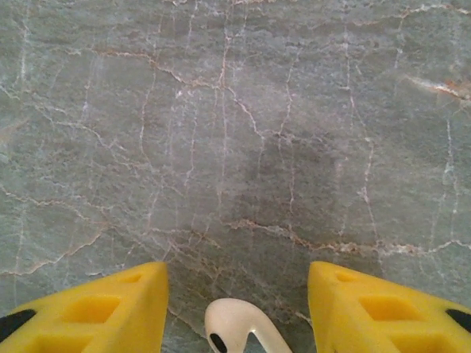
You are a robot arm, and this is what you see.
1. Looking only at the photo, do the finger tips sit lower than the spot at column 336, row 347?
No
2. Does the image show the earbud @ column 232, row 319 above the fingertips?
No
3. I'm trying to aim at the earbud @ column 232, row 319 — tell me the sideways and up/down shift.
Left 0.2 centimeters, down 0.9 centimeters
